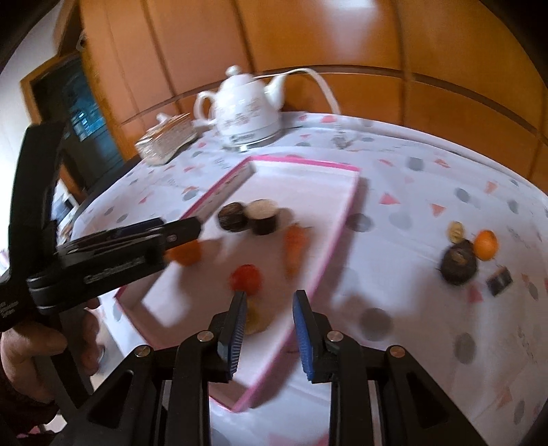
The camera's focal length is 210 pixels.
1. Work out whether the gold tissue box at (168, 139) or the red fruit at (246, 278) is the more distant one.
the gold tissue box
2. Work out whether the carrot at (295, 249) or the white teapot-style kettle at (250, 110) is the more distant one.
the white teapot-style kettle
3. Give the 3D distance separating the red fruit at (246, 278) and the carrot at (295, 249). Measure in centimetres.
5.8 cm
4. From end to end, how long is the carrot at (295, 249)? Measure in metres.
0.058 m
